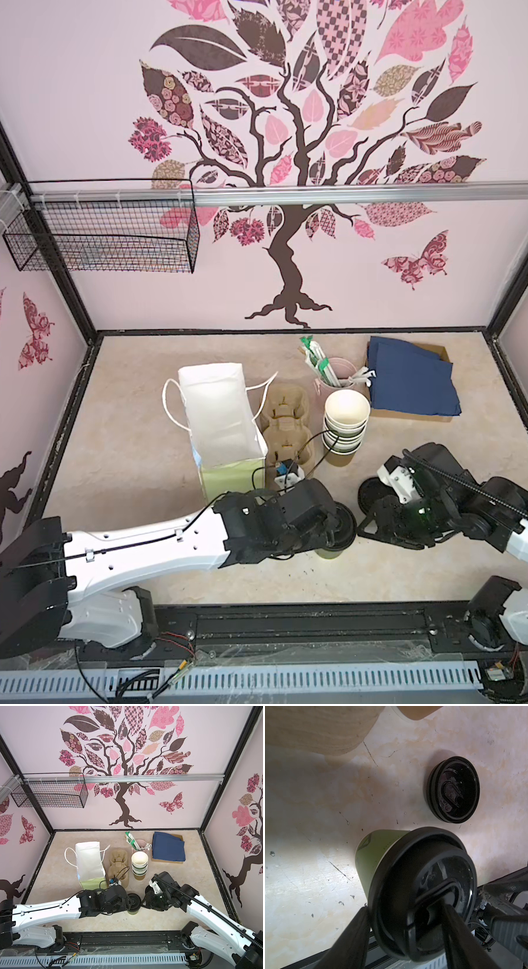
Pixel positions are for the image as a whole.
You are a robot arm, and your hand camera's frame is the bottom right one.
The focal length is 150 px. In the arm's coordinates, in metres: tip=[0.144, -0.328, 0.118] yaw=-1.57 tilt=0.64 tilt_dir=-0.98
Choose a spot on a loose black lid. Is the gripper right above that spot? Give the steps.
Loose black lid: at (453, 789)
Where the gripper would land: (404, 915)
Offset right in the image ≈ 0.151 m
Offset up in the image ≈ 0.096 m
Image right, in the arm's axes = (cos(yaw), sin(yaw)) = (cos(-1.57), sin(-1.57)) = (0.001, -1.000)
Image up, in the arm's axes = (-sin(yaw), cos(yaw)) = (1.000, 0.001)
Move = offset right × image right + offset up × image up = 0.151 × (0.001, -1.000) + 0.096 × (1.000, 0.001) = (0.096, -0.151) m
Goal = tip + move = (0.144, -0.328) + (0.096, -0.151) = (0.240, -0.479) m
Length of the move = √(0.096² + (-0.151)²) = 0.179 m
Lined up (within 0.02 m)? 0.179 ≥ 0.02, so no
